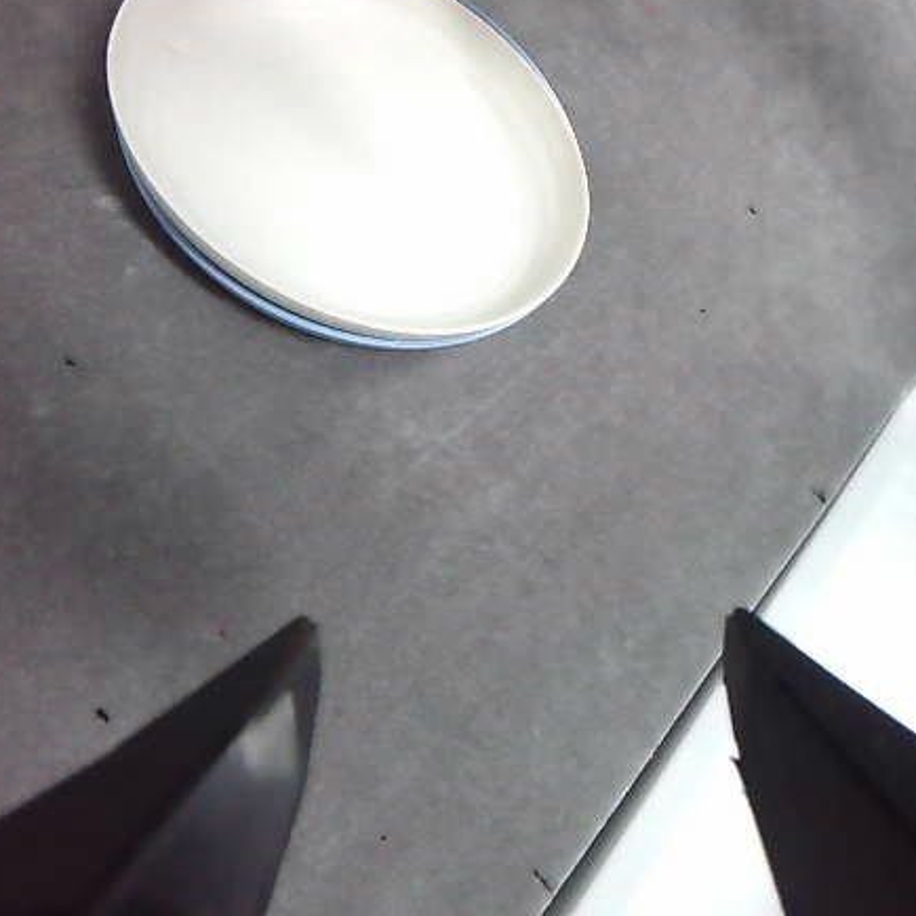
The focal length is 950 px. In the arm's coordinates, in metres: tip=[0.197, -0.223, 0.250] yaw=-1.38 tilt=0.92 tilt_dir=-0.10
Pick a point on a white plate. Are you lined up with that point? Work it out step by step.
White plate: at (329, 121)
Spot straight below the gripper: (281, 825)
Offset right in the picture: about -0.016 m, ignoring height (the point only appears right of the landing spot because of the viewpoint)
Offset up in the picture: about 0.284 m
Picture right, in the arm's axes = (cos(yaw), sin(yaw)) = (cos(-1.38), sin(-1.38)) = (0.190, -0.982)
Picture up, in the arm's axes = (-sin(yaw), cos(yaw)) = (0.982, 0.190)
Move = offset right * picture right + offset up * picture up = -0.016 * (0.190, -0.982) + 0.284 * (0.982, 0.190) = (0.276, 0.070) m
Goal = tip + move = (0.197, -0.223) + (0.276, 0.070) = (0.473, -0.153) m
Distance to move = sqrt(0.276^2 + 0.070^2) = 0.285 m
Lined up (within 0.02 m)? 0.285 >= 0.02, so no
